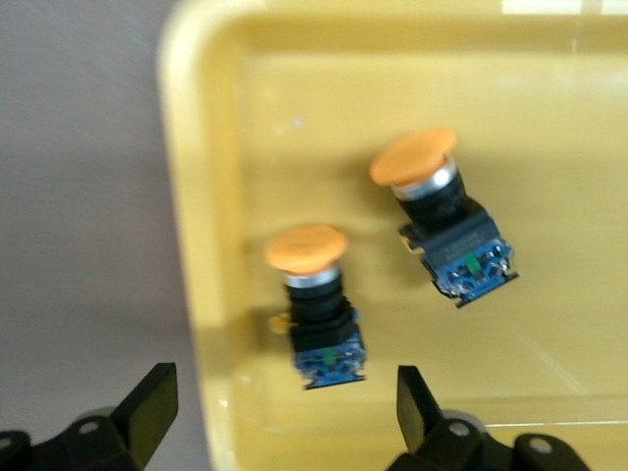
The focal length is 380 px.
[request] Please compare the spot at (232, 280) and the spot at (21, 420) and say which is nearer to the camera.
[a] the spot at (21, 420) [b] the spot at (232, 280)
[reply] b
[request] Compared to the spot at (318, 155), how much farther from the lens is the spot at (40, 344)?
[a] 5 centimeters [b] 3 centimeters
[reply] b
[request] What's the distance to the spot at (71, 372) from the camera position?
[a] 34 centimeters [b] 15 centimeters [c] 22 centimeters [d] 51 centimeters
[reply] c
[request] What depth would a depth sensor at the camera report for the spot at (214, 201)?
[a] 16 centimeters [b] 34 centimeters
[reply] a
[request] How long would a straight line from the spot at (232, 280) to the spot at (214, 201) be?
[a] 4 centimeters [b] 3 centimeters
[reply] a
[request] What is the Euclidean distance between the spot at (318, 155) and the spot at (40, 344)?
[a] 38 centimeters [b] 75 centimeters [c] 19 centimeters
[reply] c
